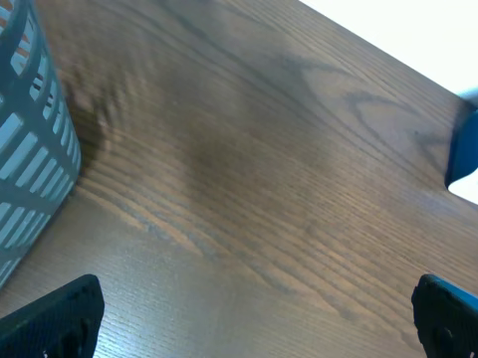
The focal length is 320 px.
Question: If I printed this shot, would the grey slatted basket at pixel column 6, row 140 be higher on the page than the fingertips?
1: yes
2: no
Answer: 1

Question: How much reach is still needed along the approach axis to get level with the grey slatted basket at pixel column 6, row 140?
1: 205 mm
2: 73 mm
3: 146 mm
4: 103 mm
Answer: 4

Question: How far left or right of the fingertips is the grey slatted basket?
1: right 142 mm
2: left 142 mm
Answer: 2

